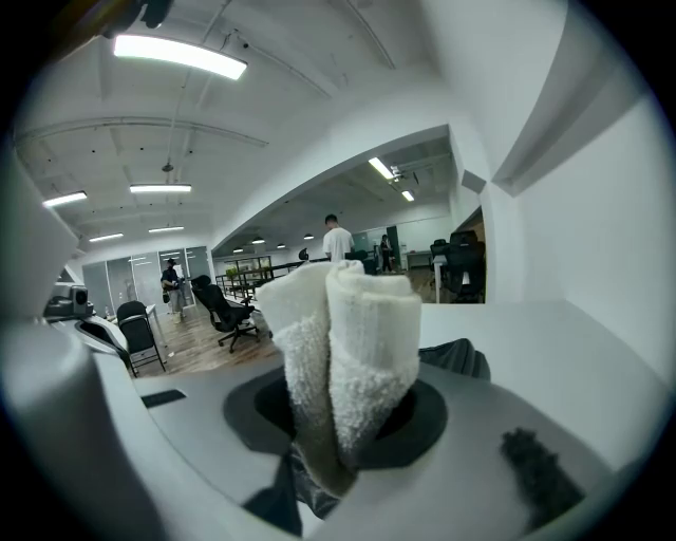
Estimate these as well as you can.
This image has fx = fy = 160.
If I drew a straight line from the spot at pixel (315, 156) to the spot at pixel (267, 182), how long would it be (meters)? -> Roughly 1.25 meters
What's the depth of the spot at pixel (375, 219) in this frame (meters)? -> Roughly 5.65 meters
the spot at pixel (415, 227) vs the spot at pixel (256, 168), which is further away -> The spot at pixel (415, 227)
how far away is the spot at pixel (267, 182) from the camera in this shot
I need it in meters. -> Roughly 2.61 meters
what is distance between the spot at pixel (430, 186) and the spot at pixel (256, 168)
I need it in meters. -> Roughly 5.44 meters
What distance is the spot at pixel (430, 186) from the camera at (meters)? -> Roughly 4.81 meters
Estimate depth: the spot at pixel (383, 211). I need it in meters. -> Roughly 5.65 meters
